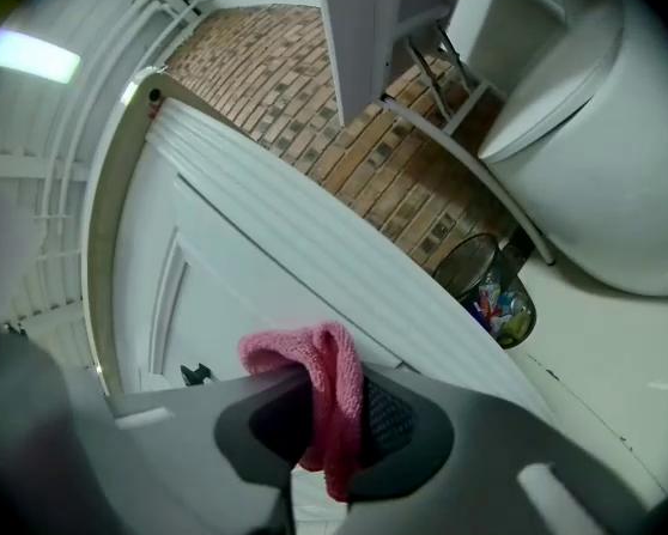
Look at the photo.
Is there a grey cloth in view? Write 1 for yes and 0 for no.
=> 0
Find a pink cloth and give the pixel. (Use "not visible" if it's out of view.)
=> (327, 394)
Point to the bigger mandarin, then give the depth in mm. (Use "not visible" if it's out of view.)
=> not visible
